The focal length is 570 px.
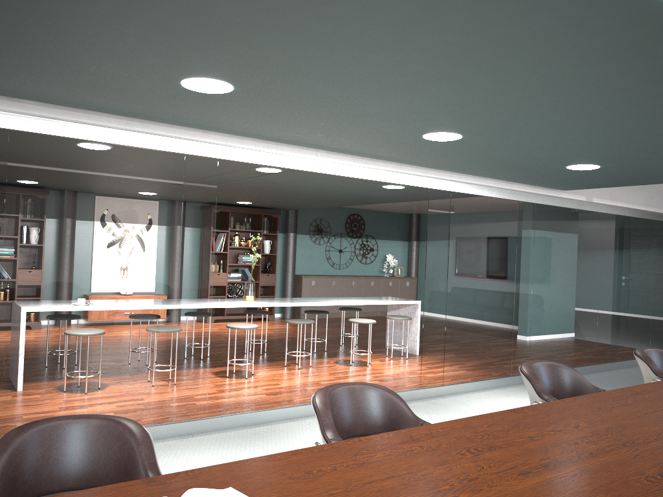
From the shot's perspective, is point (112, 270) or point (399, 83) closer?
point (399, 83)

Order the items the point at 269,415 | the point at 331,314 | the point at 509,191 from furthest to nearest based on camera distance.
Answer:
the point at 331,314 > the point at 509,191 > the point at 269,415

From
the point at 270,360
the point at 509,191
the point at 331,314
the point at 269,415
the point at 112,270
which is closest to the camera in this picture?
the point at 112,270

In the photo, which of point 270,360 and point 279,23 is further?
point 270,360

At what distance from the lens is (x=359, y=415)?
7.14 ft

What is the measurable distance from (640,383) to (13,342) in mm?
6005

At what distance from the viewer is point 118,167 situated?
11.7 ft

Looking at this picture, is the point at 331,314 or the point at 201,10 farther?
the point at 331,314

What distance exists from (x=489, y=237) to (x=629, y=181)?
1.32 metres

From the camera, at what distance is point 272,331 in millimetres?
8961

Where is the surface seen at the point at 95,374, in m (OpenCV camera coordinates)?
(-1.44, 0.77, 3.51)

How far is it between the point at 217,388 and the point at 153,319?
5.45 feet

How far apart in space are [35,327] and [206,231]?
120 cm

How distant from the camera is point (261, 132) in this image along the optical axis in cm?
376

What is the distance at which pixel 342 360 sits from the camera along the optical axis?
6776 millimetres

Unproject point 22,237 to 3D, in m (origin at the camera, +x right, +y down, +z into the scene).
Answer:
(-1.76, -0.06, 3.28)

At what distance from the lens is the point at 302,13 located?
6.12 ft

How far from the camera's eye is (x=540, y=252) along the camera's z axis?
6.08 metres

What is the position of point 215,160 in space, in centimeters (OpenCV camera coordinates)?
(-80, -61, 395)

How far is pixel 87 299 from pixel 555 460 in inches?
111

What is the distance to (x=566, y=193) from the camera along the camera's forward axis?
6167 millimetres

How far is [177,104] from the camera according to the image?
3.12m

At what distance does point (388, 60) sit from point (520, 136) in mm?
1577
